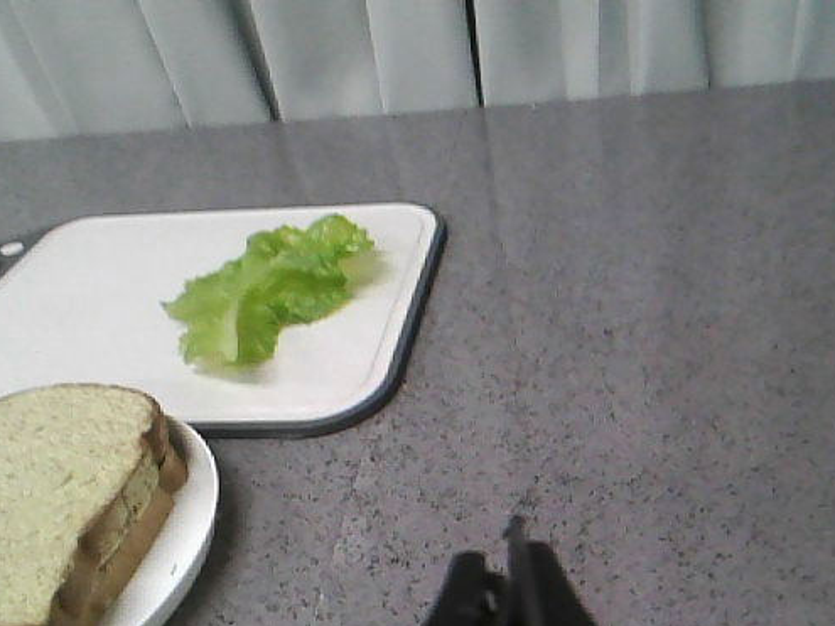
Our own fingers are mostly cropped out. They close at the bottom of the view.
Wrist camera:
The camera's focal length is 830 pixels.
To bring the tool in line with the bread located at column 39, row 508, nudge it left.
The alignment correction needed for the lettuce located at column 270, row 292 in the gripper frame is 14 cm left and 5 cm down.
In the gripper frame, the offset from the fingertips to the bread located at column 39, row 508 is 19 cm left, 10 cm down and 21 cm forward.
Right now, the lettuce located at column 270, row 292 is 42 cm from the gripper tips.
